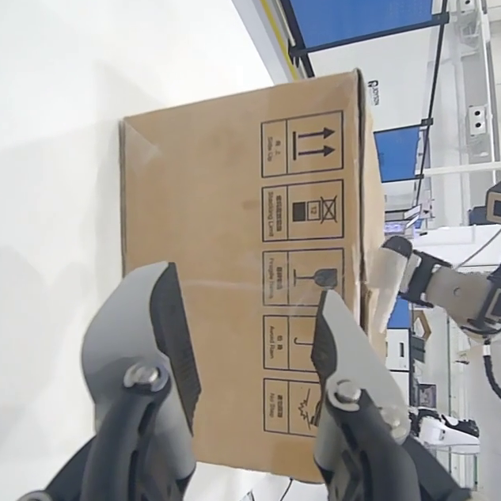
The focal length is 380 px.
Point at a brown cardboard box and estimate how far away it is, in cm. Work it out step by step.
Location: (259, 191)
Opposite edges: (230, 96), (295, 477)
Size in pixels = √((295 − 230)² + (477 − 96)²) = 387 px
Real size ≈ 23.2 cm
Distance = focal length × real size ÷ size in pixels = 380 × 23.2 ÷ 387 = 22.8 cm
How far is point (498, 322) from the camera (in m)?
0.345
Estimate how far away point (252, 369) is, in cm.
22.8
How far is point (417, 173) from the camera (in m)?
4.862
